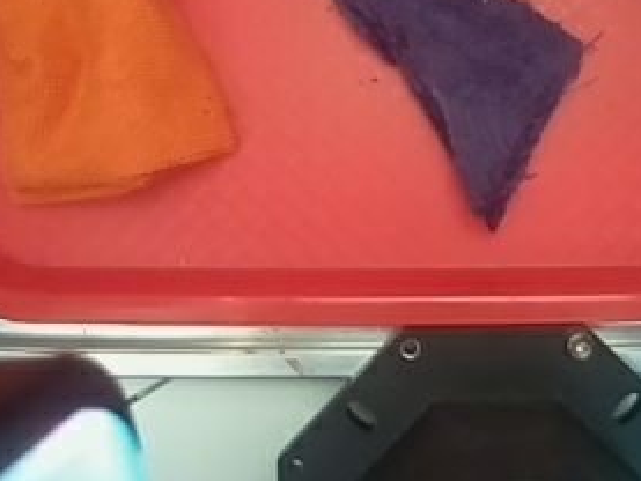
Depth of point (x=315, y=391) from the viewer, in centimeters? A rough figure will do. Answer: 29cm, roughly.
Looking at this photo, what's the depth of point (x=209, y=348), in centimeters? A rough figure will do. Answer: About 30cm.
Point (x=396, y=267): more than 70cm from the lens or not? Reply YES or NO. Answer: NO
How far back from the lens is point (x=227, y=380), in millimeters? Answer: Maybe 297mm.
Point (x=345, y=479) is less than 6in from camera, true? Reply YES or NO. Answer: NO
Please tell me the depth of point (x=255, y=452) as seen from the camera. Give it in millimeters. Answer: About 298mm.
